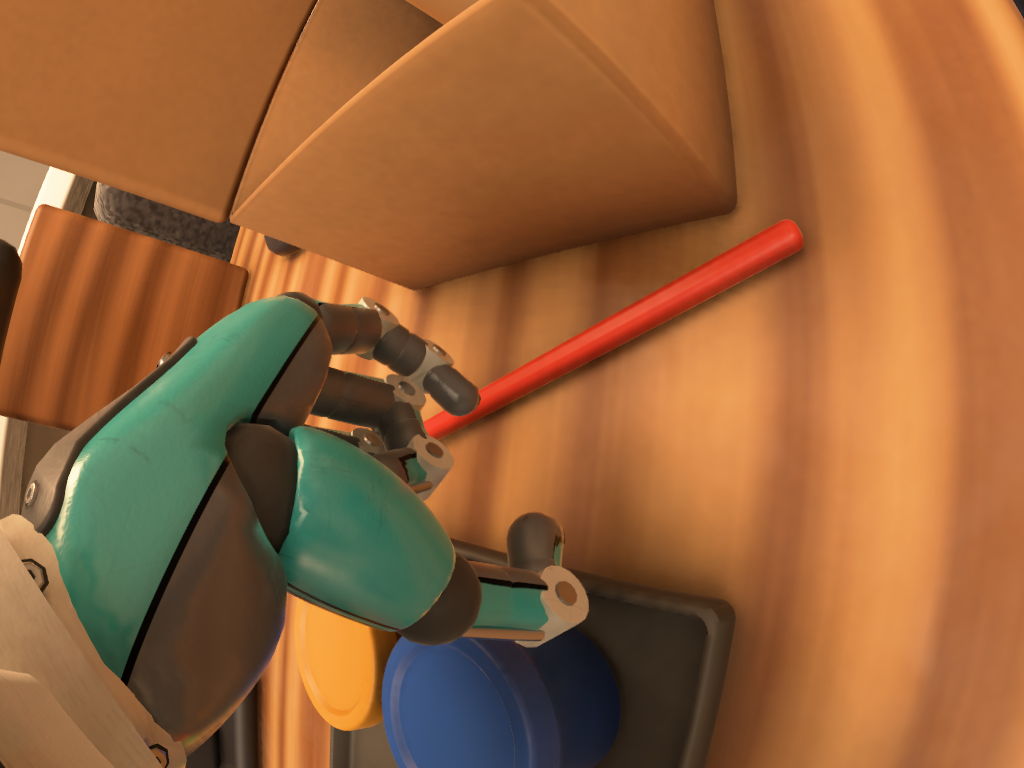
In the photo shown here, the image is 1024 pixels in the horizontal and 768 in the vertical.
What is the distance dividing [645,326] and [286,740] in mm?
308

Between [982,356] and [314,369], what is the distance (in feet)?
0.424

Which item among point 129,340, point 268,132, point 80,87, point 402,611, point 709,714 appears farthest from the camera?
point 129,340

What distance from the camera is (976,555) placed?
2.95 inches

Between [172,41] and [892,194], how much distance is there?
0.246 metres

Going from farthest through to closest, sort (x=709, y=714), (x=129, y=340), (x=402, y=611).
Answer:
(x=129, y=340) > (x=709, y=714) > (x=402, y=611)

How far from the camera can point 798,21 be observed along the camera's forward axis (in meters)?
0.123

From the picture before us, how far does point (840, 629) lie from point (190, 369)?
0.130 meters

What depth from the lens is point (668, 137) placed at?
0.346ft

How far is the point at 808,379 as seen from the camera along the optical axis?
0.364 feet

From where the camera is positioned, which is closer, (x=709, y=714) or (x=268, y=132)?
(x=709, y=714)

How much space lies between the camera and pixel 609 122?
0.339ft

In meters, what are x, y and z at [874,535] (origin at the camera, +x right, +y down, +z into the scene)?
(0.078, 0.033, 0.092)

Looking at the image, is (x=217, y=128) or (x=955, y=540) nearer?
(x=955, y=540)

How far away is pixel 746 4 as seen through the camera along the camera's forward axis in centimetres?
13.8

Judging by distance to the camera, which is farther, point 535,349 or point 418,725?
point 535,349

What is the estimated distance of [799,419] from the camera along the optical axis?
11.1 centimetres

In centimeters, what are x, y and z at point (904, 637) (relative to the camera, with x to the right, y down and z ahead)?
(8.3, 5.4, 8.1)

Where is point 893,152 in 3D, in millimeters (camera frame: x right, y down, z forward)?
(97, -59, 101)

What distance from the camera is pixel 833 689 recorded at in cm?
8.9

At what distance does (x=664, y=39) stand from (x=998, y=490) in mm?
127

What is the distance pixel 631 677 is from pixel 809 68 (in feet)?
0.588

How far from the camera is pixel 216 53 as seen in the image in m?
0.160
